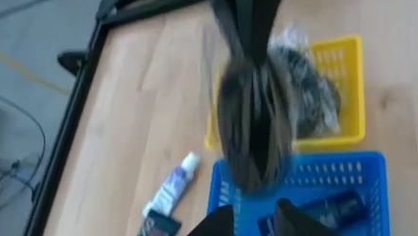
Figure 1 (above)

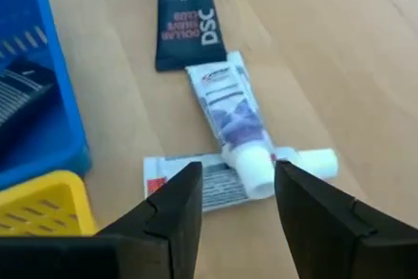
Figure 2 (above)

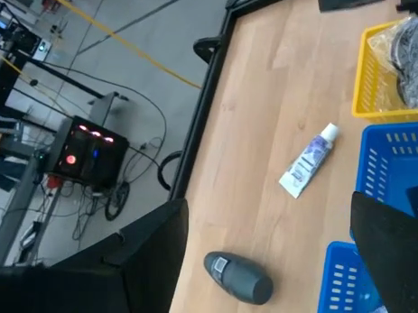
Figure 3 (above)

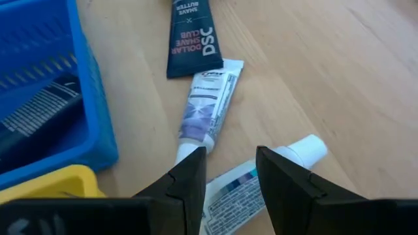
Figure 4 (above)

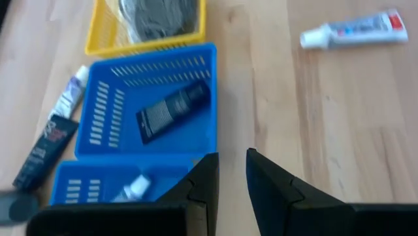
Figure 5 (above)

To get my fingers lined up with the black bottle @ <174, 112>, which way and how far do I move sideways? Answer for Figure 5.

Should be 2.0 inches left.

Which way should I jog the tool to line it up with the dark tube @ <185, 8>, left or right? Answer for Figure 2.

Left!

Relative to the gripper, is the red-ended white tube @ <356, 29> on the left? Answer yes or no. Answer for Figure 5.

no

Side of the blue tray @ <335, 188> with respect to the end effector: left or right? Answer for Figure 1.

Hmm, right.

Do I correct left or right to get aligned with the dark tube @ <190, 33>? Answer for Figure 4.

Looks like left.

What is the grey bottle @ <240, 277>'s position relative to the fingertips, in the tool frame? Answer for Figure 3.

0.4 inches left, 7.4 inches down and 6.5 inches forward to reach the grey bottle @ <240, 277>.

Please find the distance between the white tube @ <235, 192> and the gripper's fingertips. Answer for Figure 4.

0.9 inches from the fingertips.

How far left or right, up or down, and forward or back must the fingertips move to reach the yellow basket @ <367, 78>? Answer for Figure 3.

It needs 5.0 inches right, 0.9 inches up and 9.1 inches forward.

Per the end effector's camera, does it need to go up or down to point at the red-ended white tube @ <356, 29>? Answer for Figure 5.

I'd say up.

